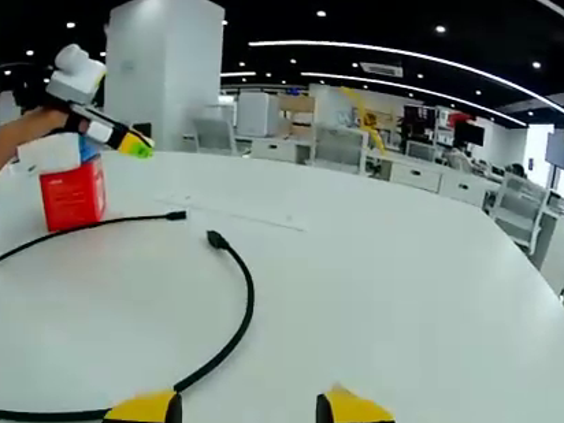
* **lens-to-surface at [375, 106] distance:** 529.0 centimeters
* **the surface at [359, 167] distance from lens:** 207.4 centimeters
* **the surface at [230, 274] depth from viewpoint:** 27.3 centimeters
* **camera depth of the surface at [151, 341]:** 17.2 centimeters
